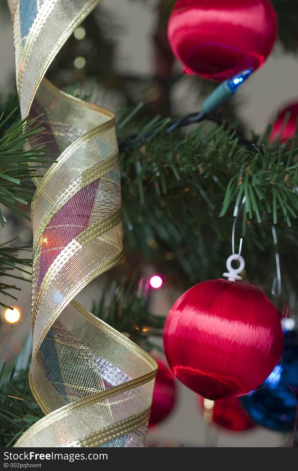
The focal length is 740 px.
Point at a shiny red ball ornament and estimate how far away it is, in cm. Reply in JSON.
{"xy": [222, 339], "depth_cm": 33.7}
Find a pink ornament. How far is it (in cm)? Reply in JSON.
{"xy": [226, 414], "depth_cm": 49.8}
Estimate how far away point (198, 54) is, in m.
0.37
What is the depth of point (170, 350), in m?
0.35
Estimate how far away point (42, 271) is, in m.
0.33
